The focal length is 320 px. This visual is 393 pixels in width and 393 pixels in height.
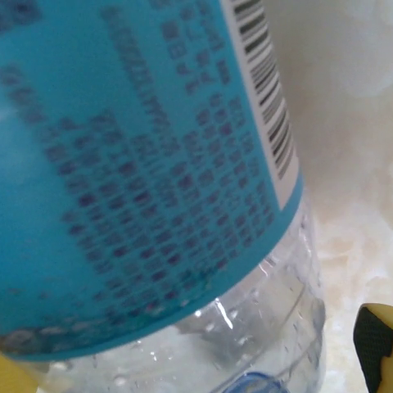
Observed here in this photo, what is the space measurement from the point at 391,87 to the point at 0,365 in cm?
14.7

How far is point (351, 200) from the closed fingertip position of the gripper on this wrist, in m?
0.08

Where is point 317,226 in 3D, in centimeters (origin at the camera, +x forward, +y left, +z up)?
(13.2, -5.0, -1.2)

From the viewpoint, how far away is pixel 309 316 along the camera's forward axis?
0.15 meters

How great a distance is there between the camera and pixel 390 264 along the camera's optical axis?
0.15m

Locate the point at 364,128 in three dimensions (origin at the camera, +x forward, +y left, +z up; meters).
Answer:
(0.121, -0.064, 0.026)

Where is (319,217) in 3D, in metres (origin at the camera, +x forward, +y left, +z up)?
(0.130, -0.050, -0.009)

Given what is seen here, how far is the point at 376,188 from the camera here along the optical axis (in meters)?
0.13

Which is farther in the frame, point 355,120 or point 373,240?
point 373,240

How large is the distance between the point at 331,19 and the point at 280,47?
0.02m

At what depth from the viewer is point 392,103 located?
0.395 feet

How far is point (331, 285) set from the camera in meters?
0.14

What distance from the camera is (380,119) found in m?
0.12

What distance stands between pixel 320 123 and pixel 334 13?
0.04 metres

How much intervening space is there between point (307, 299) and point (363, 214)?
4.5 cm

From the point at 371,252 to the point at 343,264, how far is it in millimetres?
15

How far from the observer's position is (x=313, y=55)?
0.352ft

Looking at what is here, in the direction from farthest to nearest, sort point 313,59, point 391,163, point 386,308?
point 391,163, point 313,59, point 386,308

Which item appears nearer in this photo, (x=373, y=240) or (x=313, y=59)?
(x=313, y=59)

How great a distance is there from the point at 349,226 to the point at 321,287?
0.03m

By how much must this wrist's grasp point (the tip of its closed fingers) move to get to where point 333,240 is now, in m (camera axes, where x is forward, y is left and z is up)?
(0.043, -0.056, 0.016)

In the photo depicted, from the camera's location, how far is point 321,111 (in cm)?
11.5

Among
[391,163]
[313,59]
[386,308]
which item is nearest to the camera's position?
[386,308]

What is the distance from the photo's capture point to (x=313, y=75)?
11.0 centimetres

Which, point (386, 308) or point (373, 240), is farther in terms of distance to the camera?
point (373, 240)
